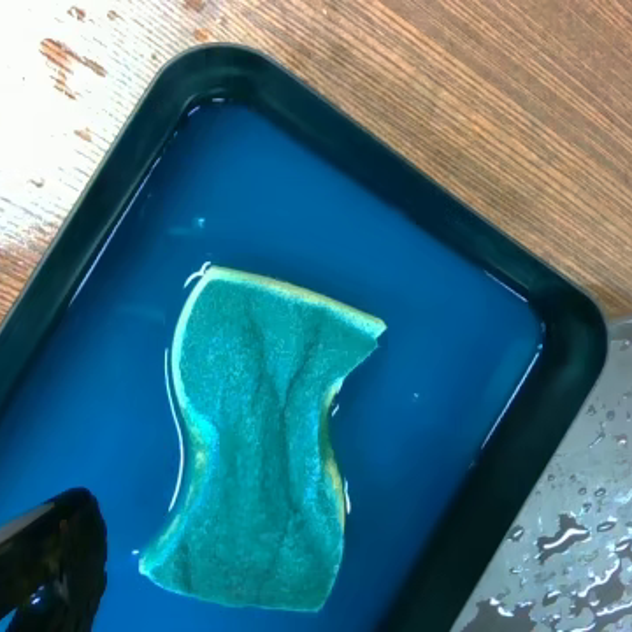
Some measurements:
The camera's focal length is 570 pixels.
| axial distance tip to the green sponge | 3.9 inches |
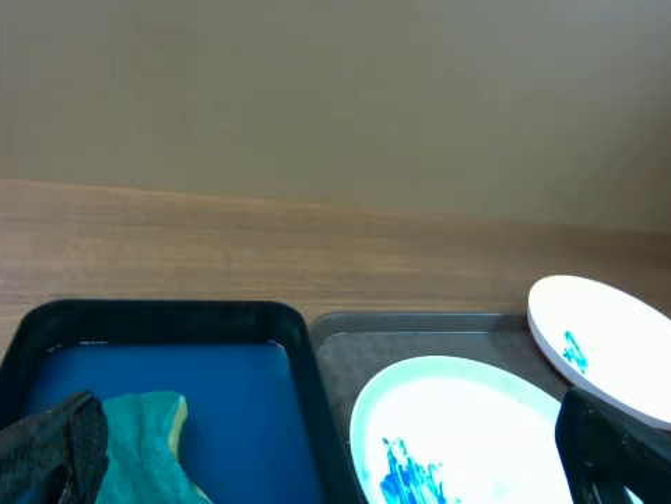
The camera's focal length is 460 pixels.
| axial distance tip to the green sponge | 3.3 inches |
